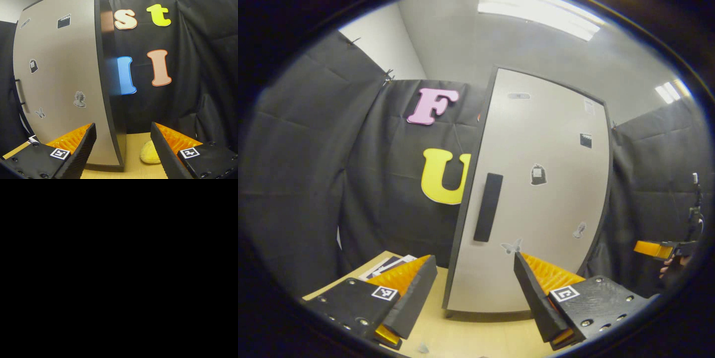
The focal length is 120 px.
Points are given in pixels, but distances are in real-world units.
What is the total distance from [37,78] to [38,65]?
0.04m

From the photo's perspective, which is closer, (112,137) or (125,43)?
(112,137)

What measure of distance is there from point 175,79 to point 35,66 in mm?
657

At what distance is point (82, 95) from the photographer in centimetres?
25.8

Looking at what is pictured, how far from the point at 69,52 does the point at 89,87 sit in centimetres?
10.5

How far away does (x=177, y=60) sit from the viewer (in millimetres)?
542

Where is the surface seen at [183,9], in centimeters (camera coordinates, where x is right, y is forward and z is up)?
(36.3, 39.2, 49.5)

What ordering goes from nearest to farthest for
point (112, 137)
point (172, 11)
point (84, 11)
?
point (84, 11) → point (112, 137) → point (172, 11)

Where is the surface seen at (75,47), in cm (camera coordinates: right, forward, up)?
(-10.2, 22.6, 10.6)

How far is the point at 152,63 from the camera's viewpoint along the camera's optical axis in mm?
572

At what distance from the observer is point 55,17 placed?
204mm

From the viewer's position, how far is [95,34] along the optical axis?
0.703ft

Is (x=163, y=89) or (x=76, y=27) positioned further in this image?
(x=163, y=89)

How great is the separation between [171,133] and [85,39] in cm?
25.2

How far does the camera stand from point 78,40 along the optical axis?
22.0cm

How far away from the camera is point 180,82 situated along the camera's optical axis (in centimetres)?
57.5

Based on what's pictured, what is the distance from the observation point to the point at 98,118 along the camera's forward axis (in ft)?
0.89

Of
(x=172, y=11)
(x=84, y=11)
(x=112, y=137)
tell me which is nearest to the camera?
(x=84, y=11)

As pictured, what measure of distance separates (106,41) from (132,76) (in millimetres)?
367

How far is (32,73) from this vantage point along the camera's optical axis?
265 mm

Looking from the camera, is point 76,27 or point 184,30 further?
point 184,30

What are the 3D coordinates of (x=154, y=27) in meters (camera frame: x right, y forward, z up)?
(0.193, 0.505, 0.378)

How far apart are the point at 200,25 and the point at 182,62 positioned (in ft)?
0.85
